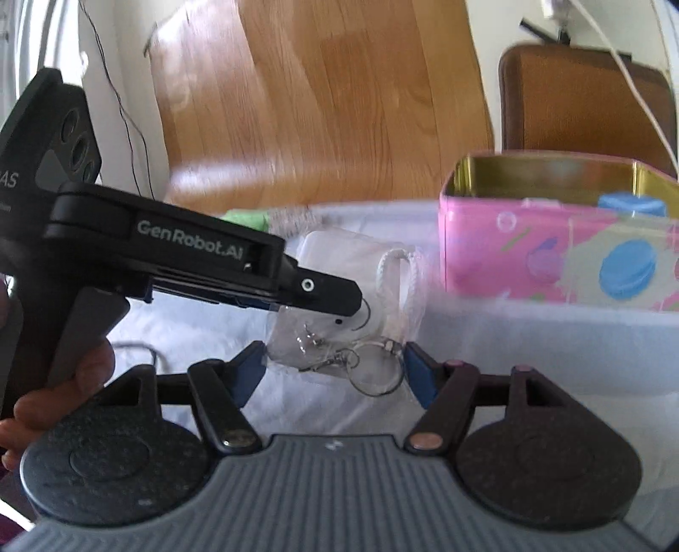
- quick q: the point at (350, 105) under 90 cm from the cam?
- Yes.
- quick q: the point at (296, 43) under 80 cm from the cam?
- Yes.
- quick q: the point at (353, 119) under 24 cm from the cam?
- No.
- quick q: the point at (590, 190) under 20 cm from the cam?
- No.
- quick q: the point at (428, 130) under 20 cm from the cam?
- No.
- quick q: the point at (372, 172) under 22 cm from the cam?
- No.
